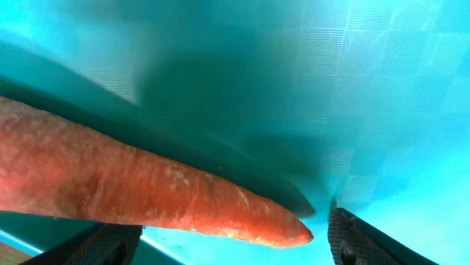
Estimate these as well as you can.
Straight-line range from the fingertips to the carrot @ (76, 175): 6 cm.
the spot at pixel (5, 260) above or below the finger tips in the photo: Below.
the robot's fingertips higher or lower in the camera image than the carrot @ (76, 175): Lower.
